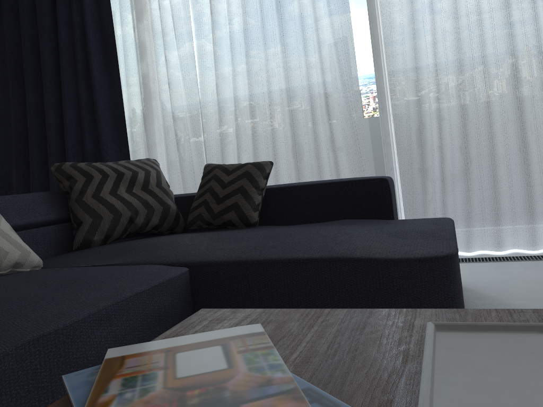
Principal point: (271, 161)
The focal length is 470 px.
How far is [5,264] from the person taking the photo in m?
1.60

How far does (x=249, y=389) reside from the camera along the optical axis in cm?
49

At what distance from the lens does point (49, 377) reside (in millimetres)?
990

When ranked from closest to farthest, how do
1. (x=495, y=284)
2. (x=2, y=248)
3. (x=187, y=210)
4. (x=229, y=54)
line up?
(x=2, y=248) → (x=495, y=284) → (x=187, y=210) → (x=229, y=54)

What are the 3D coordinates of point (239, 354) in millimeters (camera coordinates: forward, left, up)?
(584, 39, -240)

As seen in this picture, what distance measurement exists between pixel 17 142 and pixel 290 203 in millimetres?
2560

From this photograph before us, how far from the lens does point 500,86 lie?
261 cm

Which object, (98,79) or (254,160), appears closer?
(254,160)

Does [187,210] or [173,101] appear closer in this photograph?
[187,210]

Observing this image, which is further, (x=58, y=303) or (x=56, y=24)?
(x=56, y=24)

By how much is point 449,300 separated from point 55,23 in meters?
3.52

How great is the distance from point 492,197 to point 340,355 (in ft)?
7.55

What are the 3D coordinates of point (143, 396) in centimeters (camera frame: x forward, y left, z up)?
(49, 14, -25)

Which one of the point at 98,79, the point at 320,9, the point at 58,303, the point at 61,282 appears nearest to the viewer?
the point at 58,303

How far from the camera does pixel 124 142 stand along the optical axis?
3.44 meters

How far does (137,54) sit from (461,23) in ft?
7.13

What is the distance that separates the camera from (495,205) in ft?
8.43

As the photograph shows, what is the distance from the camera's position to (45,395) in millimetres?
977

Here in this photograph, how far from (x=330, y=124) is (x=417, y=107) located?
532 millimetres

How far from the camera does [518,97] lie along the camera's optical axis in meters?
2.51

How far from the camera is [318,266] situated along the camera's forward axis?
4.78ft

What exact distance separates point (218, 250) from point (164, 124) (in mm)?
1865

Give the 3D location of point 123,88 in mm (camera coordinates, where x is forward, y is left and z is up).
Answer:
(3521, 1114, 553)
